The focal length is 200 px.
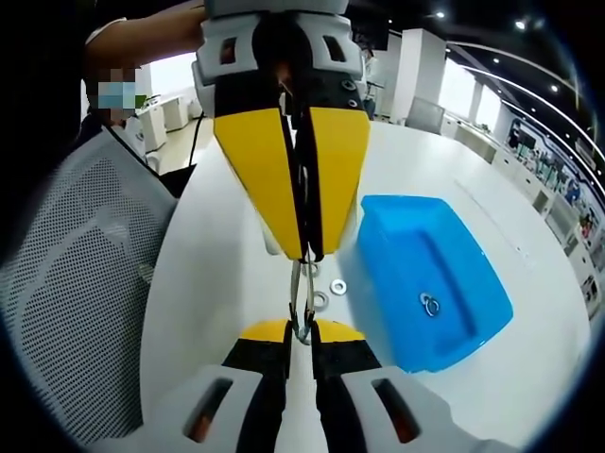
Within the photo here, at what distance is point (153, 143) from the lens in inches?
87.49

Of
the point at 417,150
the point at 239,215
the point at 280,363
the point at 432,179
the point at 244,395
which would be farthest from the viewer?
the point at 417,150

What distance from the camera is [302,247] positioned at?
0.060m

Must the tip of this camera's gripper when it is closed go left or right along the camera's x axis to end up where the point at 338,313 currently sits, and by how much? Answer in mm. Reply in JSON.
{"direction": "right", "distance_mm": 25}

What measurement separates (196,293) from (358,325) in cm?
14.7

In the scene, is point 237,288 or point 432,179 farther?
point 432,179

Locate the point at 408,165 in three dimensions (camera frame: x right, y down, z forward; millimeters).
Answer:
(236, -148, 393)

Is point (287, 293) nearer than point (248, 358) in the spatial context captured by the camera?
No

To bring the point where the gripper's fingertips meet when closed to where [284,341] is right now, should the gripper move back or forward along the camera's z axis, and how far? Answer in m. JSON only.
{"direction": "back", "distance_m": 0.048}

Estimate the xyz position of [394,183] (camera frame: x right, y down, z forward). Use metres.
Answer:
(0.159, -0.083, 0.322)

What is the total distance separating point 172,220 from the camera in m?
0.224

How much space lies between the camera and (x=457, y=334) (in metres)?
0.133

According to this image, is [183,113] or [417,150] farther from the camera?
[183,113]

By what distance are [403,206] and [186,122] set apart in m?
4.402

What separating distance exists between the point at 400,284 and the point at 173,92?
4762mm

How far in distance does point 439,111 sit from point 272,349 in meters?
2.800

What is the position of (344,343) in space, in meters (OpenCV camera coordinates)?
(0.017, 0.049, 0.076)

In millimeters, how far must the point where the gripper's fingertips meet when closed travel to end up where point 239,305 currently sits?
68

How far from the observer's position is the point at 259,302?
161 mm

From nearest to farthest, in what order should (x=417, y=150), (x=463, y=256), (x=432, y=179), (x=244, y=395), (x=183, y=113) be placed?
(x=244, y=395) → (x=463, y=256) → (x=432, y=179) → (x=417, y=150) → (x=183, y=113)

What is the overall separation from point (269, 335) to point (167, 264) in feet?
0.532

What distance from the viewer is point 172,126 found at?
2.816m

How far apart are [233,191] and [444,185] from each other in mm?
416

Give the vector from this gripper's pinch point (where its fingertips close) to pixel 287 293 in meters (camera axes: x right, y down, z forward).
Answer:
(-0.019, -0.007, 0.044)

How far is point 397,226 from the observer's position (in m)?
0.219

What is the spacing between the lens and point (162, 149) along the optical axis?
2.267m

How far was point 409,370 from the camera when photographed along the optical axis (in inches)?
4.12
